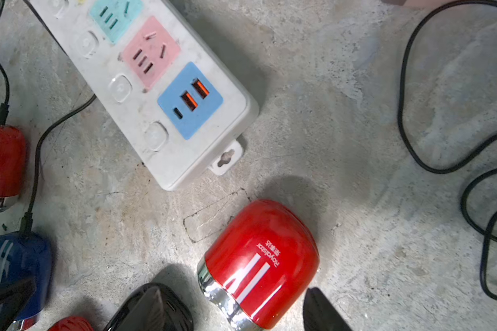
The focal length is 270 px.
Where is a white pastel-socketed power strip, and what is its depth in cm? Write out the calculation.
Position in the image: (137, 52)
Opposite edges: (92, 89), (178, 13)
Size in the image = sqrt((178 - 92)^2 + (89 - 13)^2) = 115 px
Actual size: about 7.8 cm
Depth = focal length * actual size / size in the image = 270 * 7.8 / 115 = 18.3 cm
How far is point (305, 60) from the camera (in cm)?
17.8
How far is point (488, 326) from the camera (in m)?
0.147
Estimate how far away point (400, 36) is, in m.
0.163
